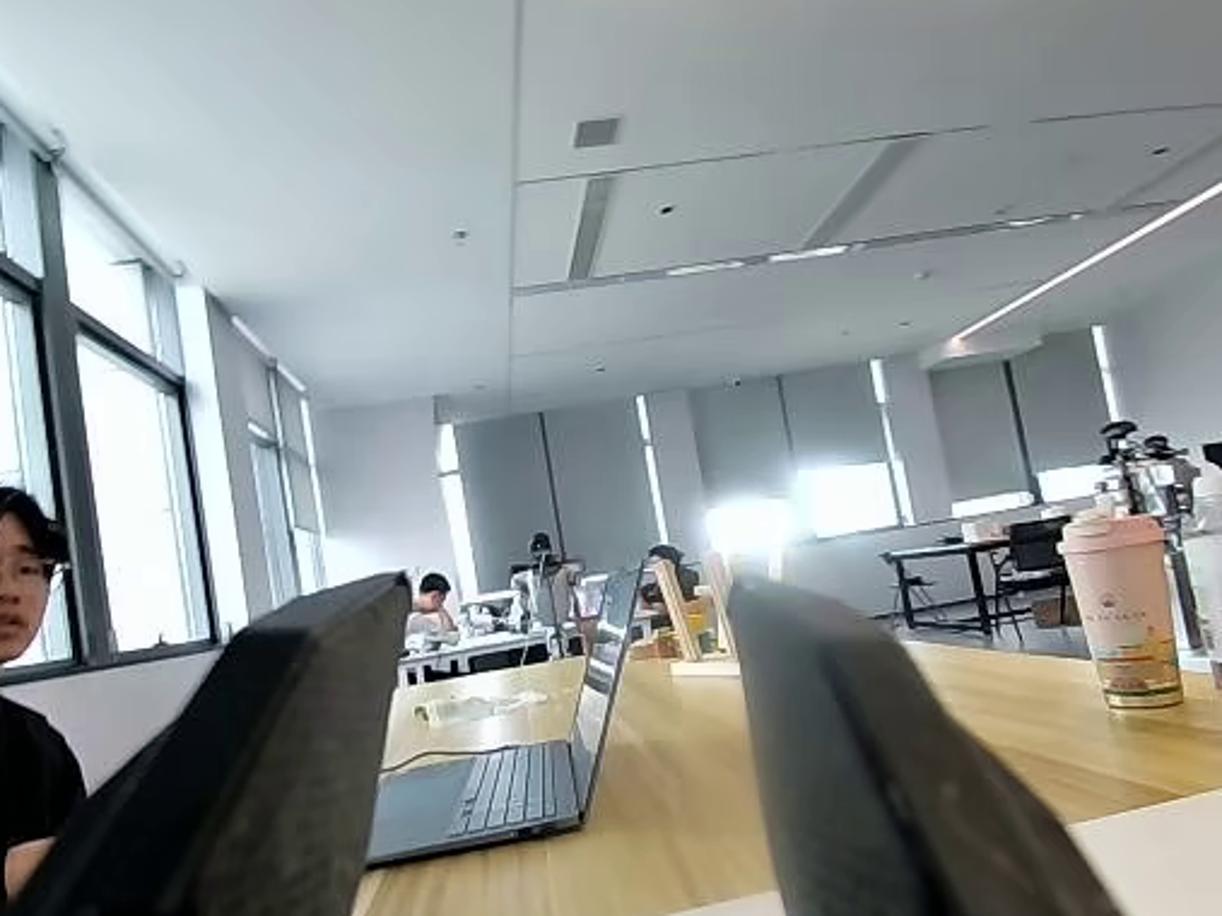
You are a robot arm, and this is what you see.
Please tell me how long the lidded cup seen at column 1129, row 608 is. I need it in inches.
Best guess, 6.3 in.

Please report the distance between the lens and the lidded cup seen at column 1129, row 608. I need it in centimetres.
58.8 cm.

